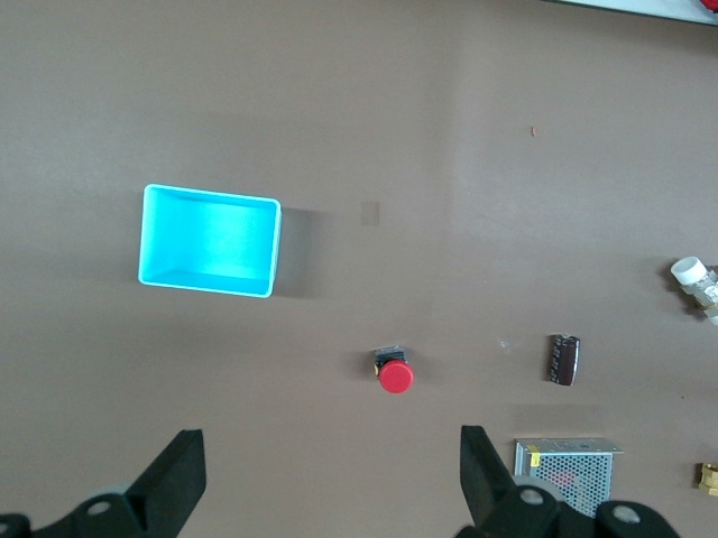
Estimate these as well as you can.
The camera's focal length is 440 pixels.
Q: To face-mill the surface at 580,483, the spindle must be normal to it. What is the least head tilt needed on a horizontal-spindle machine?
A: 89 degrees
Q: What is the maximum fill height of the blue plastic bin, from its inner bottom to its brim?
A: 7 cm
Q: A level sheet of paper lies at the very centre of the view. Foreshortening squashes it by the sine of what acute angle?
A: 83 degrees
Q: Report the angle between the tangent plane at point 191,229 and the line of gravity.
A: 85 degrees
